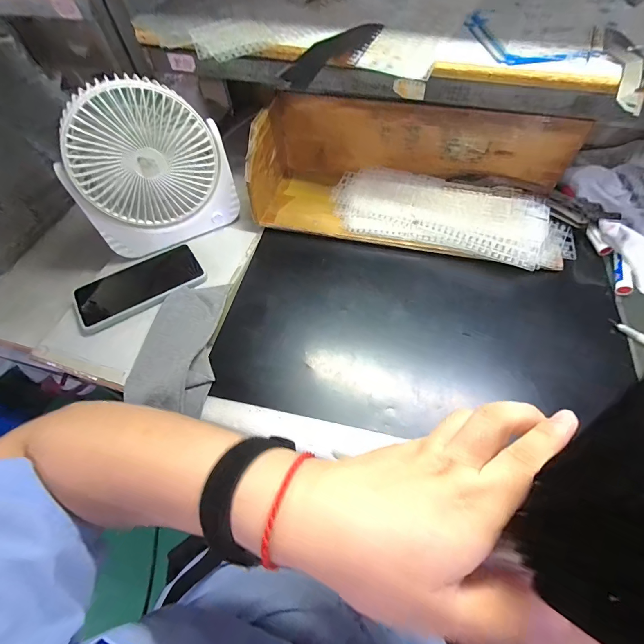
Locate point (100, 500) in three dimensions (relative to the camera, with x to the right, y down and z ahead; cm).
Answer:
(-14.0, 11.3, 20.7)

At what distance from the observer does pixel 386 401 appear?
35.3 cm

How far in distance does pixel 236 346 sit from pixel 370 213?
26.2cm

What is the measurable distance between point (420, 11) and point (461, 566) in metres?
0.559

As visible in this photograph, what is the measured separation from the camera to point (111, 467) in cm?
20.9

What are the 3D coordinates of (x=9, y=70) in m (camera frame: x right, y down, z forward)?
(-0.472, -0.381, 0.496)

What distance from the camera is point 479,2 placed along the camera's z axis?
41.2 centimetres

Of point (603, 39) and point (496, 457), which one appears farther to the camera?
point (603, 39)

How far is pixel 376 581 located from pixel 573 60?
0.473 metres

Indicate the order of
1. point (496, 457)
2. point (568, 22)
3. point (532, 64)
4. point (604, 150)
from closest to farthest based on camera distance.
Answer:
point (496, 457)
point (532, 64)
point (568, 22)
point (604, 150)

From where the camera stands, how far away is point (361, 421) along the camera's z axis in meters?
0.348

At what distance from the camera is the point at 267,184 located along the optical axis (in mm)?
503

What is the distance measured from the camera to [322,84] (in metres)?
0.390

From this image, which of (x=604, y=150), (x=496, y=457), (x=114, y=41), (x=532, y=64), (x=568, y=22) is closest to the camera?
(x=496, y=457)

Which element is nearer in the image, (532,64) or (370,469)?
(370,469)

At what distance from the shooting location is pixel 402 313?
0.417 meters

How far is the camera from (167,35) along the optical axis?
0.403 metres

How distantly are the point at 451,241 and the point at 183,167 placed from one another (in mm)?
367

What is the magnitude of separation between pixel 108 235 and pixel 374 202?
0.364m

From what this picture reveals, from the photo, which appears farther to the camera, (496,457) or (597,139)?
(597,139)

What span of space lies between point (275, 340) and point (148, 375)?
0.149 meters

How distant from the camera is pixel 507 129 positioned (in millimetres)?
451

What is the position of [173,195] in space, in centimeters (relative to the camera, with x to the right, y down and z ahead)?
(-20.0, -17.0, 44.2)
